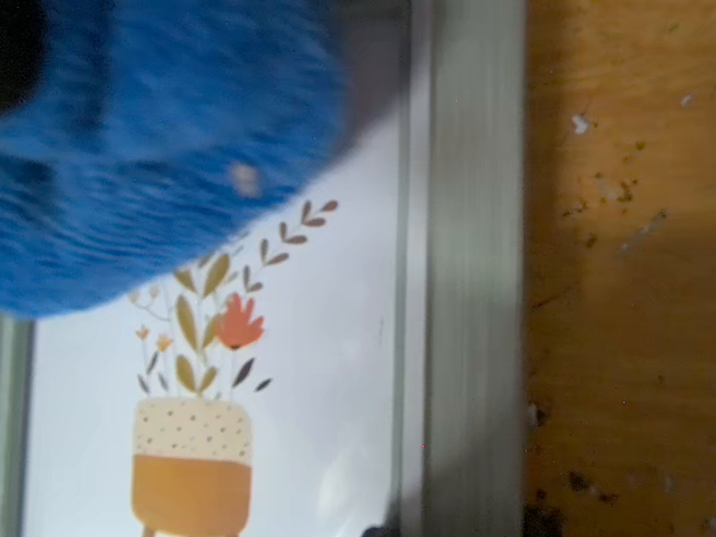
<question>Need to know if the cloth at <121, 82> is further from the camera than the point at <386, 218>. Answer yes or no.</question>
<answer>no</answer>
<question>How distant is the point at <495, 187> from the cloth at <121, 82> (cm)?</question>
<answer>6.0 centimeters</answer>
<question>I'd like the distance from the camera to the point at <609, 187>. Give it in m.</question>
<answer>0.092 meters</answer>
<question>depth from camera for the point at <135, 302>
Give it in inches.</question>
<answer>4.9 inches</answer>
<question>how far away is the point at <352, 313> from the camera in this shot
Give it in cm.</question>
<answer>10.4 centimeters</answer>
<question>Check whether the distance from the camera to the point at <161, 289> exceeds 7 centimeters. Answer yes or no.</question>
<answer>yes</answer>
